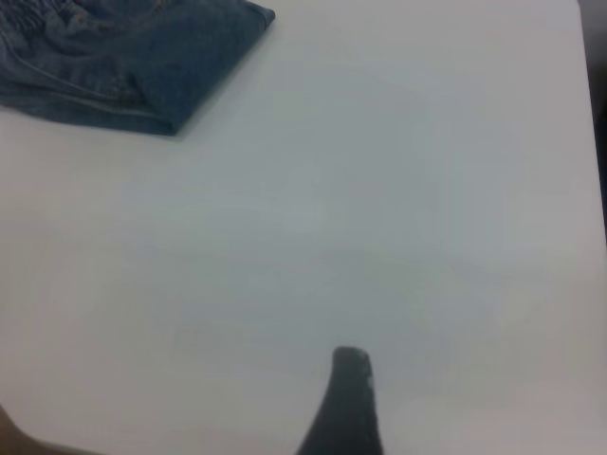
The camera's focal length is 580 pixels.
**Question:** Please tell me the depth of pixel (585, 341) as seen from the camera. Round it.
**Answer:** 0.43 metres

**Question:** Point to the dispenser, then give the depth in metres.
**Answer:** no dispenser visible

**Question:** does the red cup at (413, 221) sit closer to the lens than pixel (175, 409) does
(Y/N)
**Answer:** not in this picture

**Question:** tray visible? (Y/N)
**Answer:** N

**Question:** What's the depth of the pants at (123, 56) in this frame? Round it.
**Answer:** 0.54 metres

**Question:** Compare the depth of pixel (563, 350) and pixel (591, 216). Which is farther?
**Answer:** pixel (591, 216)

